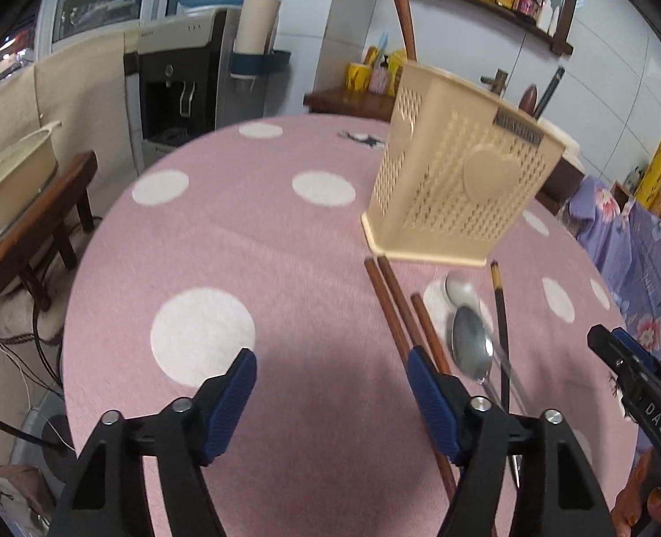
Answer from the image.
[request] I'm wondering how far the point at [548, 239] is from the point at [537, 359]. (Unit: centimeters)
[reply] About 29.0 cm
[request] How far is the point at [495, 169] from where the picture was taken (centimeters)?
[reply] About 16.3 cm
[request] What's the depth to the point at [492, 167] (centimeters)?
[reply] About 16.1 cm
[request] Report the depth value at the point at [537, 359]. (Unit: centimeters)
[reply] About 18.1 cm
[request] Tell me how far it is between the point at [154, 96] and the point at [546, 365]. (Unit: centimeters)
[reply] About 103.5 cm
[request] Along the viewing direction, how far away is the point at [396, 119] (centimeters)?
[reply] About 17.9 cm
